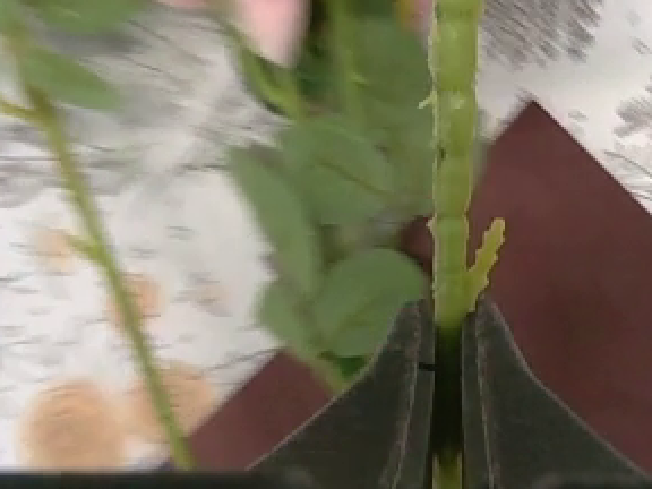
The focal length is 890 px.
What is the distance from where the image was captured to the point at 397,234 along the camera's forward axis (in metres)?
0.277

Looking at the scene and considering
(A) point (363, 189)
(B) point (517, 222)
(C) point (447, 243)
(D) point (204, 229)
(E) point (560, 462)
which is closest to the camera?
(E) point (560, 462)

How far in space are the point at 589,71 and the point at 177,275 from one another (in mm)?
161

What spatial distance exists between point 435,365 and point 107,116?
0.252 meters

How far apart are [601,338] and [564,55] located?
0.092 meters

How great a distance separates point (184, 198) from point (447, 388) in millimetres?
233

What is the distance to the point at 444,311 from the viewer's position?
129 mm

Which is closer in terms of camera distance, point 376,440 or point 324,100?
point 376,440

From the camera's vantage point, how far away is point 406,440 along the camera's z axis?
0.088 metres

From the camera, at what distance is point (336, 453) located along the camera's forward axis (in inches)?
3.37

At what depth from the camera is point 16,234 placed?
0.352m

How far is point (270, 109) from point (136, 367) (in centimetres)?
10.5

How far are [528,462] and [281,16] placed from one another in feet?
0.669

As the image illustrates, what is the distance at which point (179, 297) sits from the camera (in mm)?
329

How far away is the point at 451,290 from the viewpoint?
12.8 centimetres

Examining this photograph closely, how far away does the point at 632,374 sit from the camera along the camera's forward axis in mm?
271

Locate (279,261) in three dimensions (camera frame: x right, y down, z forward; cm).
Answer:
(-1.3, 0.5, 27.3)

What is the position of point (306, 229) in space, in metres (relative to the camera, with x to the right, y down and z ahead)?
(-0.005, -0.004, 0.265)

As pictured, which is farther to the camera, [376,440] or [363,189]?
[363,189]

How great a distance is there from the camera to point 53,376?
0.346m

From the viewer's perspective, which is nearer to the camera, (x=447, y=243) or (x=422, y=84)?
(x=447, y=243)

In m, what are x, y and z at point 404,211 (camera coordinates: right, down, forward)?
(0.024, -0.010, 0.275)

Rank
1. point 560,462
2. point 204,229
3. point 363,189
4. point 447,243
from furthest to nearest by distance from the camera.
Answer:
1. point 204,229
2. point 363,189
3. point 447,243
4. point 560,462
